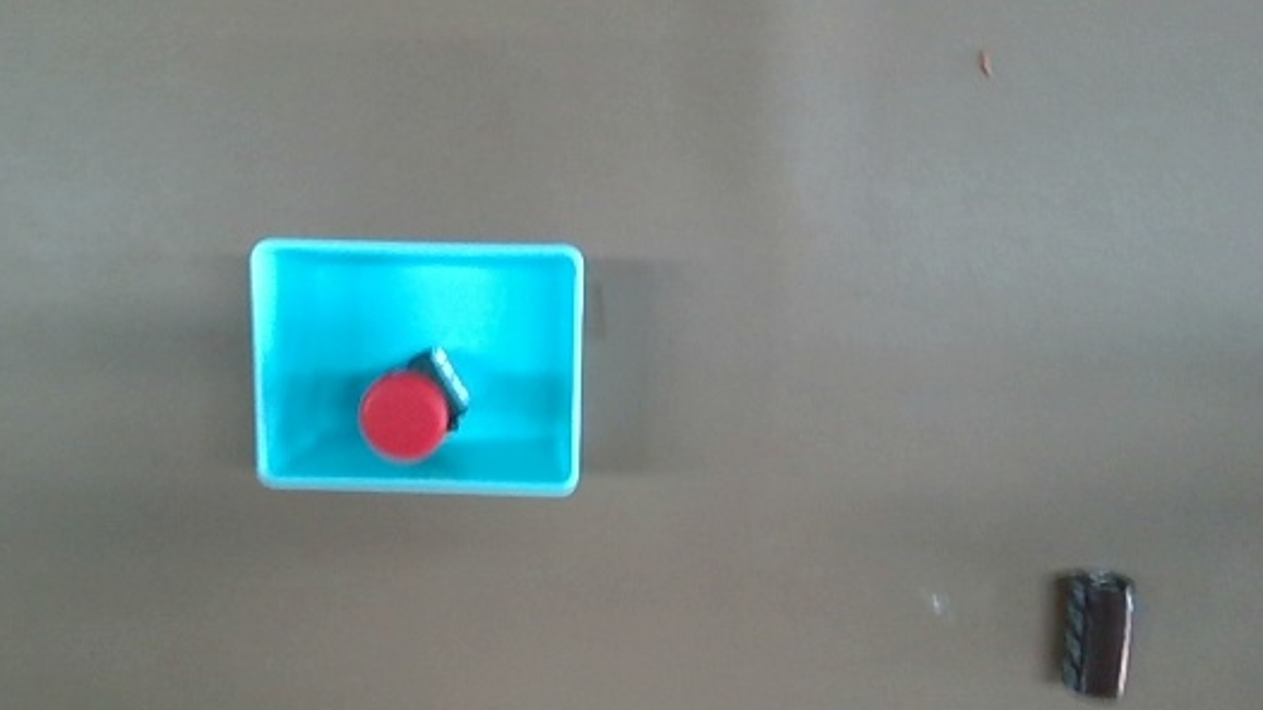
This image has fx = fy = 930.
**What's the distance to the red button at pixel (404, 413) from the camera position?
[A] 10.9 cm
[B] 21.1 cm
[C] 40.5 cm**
C

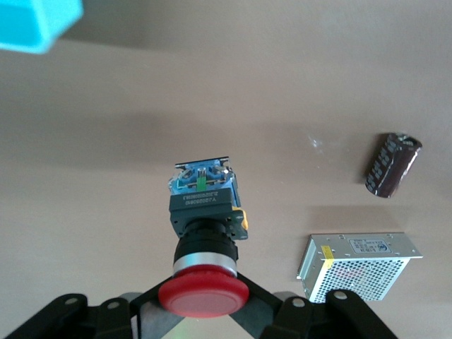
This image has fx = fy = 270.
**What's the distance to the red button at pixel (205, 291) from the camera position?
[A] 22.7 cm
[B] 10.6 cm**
B

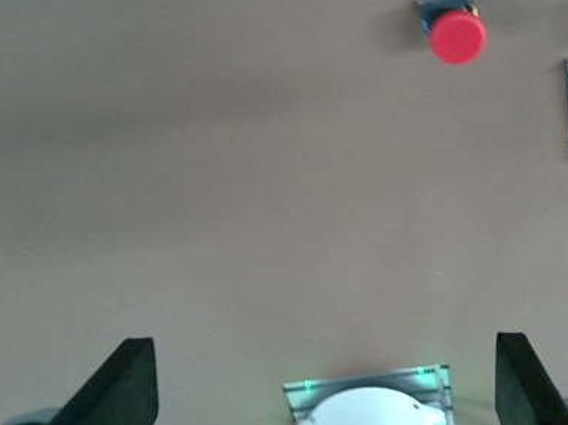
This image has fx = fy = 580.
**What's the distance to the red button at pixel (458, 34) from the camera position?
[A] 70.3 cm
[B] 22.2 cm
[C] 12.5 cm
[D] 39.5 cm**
D

